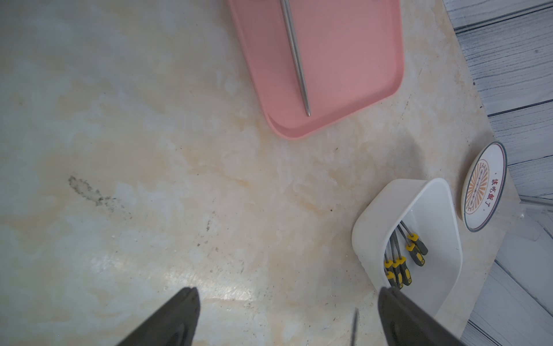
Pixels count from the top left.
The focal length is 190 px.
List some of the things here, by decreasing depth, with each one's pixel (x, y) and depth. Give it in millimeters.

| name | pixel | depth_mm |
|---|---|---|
| white round plate | [483, 185] | 470 |
| yellow and black screwdriver | [416, 256] | 363 |
| yellow and black screwdriver | [414, 237] | 354 |
| yellow and black screwdriver | [404, 271] | 354 |
| yellow and black screwdriver | [396, 269] | 342 |
| white plastic container | [426, 208] | 327 |
| pink tray | [351, 52] | 239 |
| metal rod | [286, 10] | 186 |

